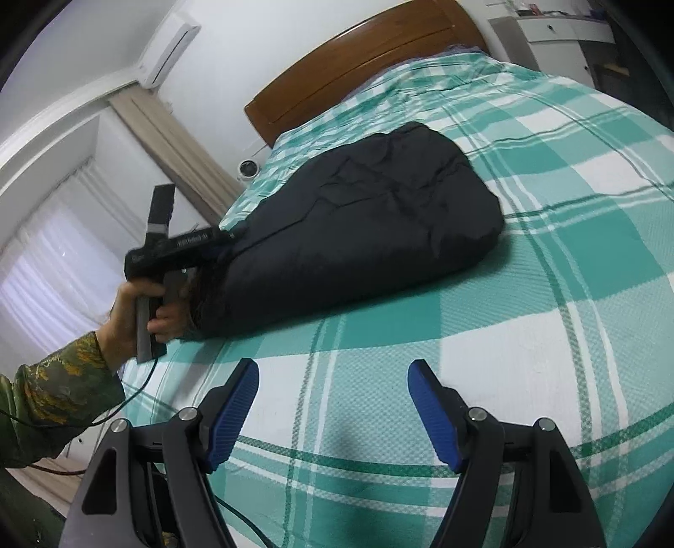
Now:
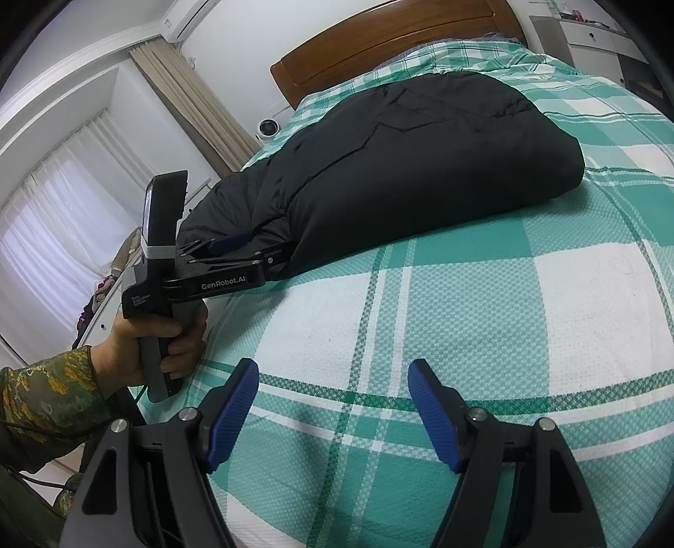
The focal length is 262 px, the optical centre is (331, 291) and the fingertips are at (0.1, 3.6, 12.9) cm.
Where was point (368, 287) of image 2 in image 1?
[306, 367]
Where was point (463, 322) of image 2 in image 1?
[370, 399]
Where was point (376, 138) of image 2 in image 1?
[314, 213]
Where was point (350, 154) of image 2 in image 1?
[291, 225]
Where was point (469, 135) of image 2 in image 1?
[395, 214]
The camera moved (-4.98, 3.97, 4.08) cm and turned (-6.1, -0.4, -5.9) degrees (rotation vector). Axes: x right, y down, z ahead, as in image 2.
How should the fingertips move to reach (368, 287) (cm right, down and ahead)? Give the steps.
In image 1: (306, 367)
Lens distortion: small
Without the rotation = (306, 367) rotated by (6.1, 0.4, 5.9) degrees = (302, 335)
Disparity in x = 302 − 368 = -66 px
Pixels from centre = 302 − 331 = -29 px
Depth = (focal length × move right − pixels from centre × move ahead) / disparity = (262 × (-4.98) − (-29) × 4.08) / (-66) = (-1304.76 − (-118.32)) / (-66) = -1186.44 / (-66) = 18.0 cm
Right of the camera = (x − centre x) × depth / focal length = (368 − 331) × 18.0 / 262 = 2.5 cm
Down from the camera = (y − centre y) × depth / focal length = (287 − 291) × 18.0 / 262 = -0.3 cm
Offset = (right, down, depth) − fingertips = (2.5, -0.3, 18.0) − (0.1, 3.6, 12.9) = (2.4, -3.9, 5.1) cm
Is that point where the fingertips would close? no
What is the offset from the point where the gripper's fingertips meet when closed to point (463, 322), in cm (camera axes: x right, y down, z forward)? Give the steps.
In image 1: (370, 399)
Lens distortion: too large to triangulate
Estimated depth ≈ 12.6 cm
Right of the camera ≈ 7.0 cm
Down from the camera ≈ 1.6 cm
Offset = (right, down, depth) − fingertips = (7.0, 1.6, 12.6) − (0.1, 3.6, 12.9) = (6.9, -2.0, -0.3) cm
Is that point where the fingertips would close? no
